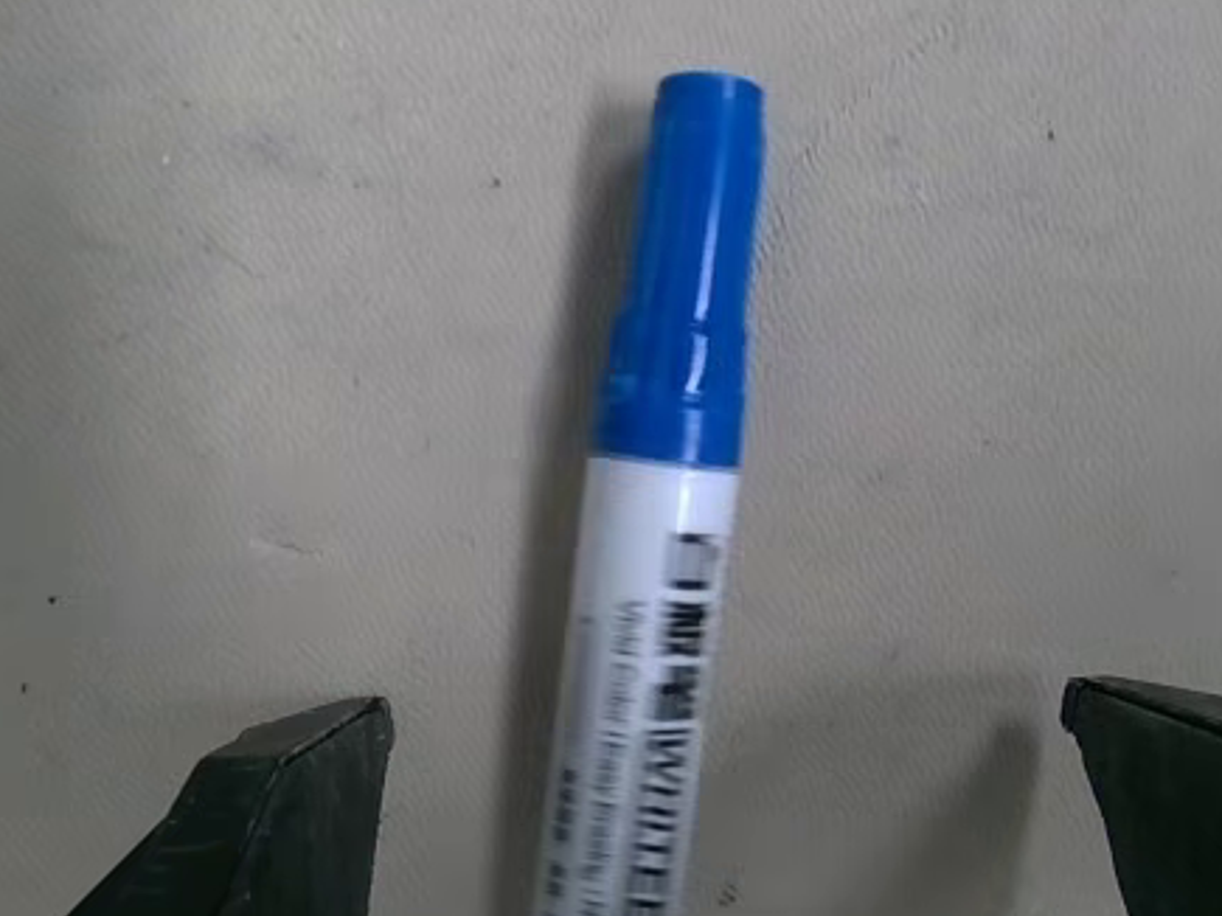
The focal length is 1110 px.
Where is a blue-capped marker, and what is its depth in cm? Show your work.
Pixel: (641, 762)
Endpoints: (569, 622), (714, 640)
Span in pixels = √((714 − 569)² + (640 − 622)²) = 146 px
True span ≈ 1.4 cm
Distance from the camera = focal length × true span ÷ span in pixels = 1110 × 1.4 ÷ 146 = 10.6 cm
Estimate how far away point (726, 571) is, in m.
0.104
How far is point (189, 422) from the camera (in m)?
0.101
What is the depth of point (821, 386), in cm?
10.4
